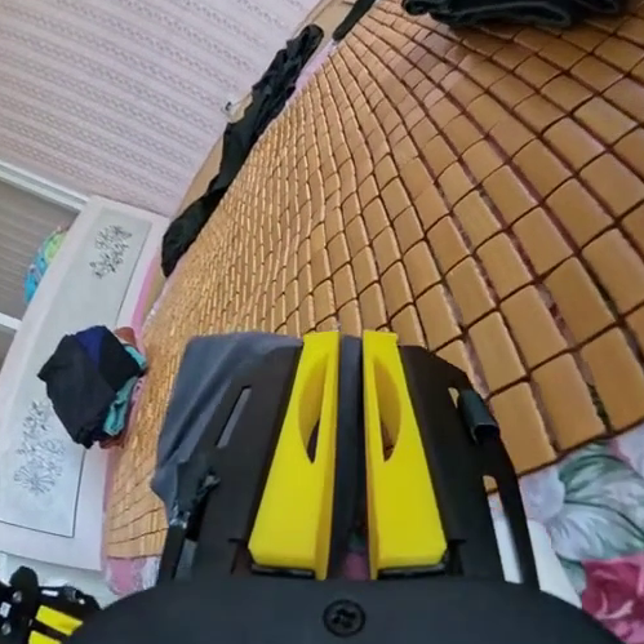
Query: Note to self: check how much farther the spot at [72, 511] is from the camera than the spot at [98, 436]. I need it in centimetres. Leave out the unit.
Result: 16.3
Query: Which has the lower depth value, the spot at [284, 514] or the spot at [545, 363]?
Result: spot at [284, 514]
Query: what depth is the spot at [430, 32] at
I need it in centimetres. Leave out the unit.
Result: 32.4
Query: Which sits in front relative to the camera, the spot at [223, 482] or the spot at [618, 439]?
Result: spot at [223, 482]
